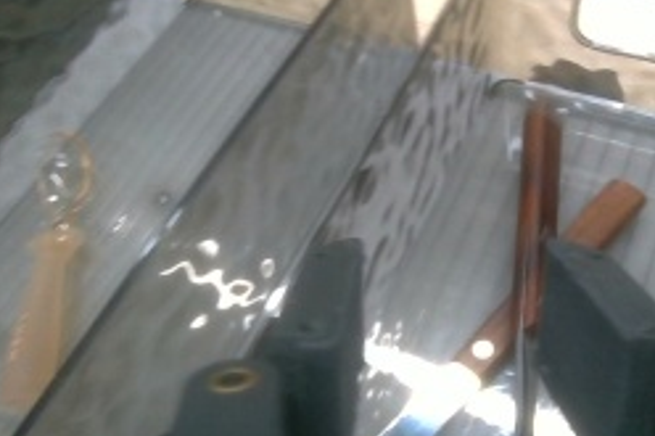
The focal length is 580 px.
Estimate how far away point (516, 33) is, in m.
0.253
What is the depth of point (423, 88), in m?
0.195
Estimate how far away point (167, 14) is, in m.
0.327
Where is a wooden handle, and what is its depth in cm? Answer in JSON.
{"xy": [38, 344], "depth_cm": 23.2}
